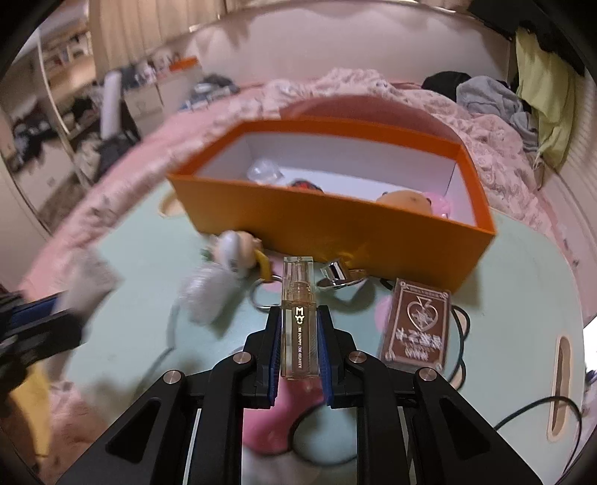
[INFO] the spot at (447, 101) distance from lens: 63.1 centimeters
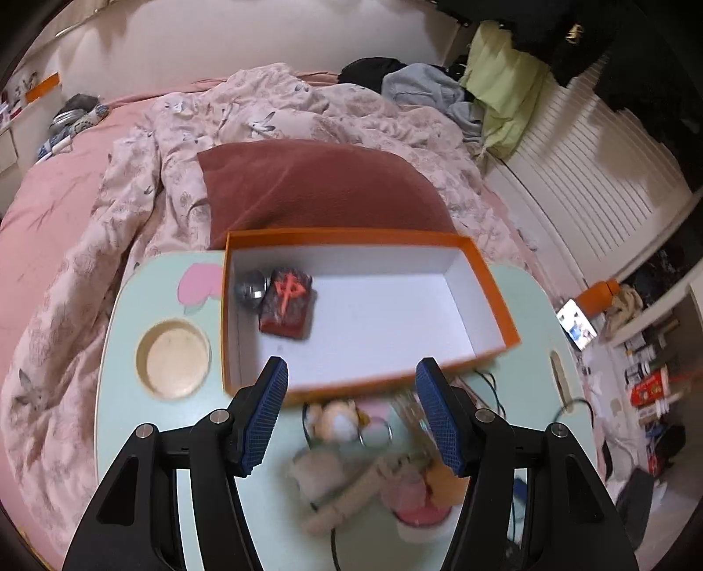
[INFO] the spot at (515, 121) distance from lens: 62.3 centimeters
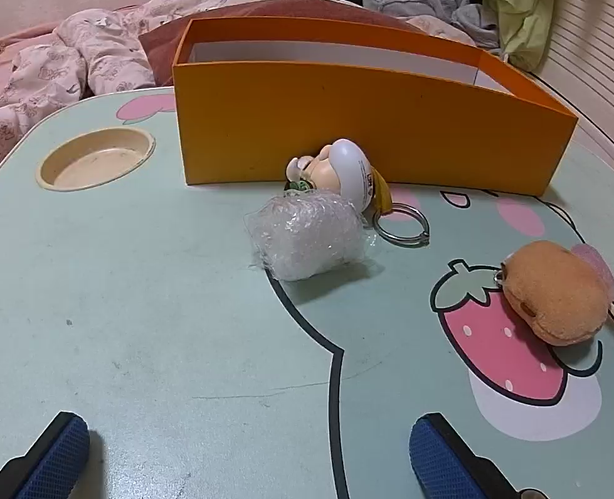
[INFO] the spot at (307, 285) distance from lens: 15.1 centimeters
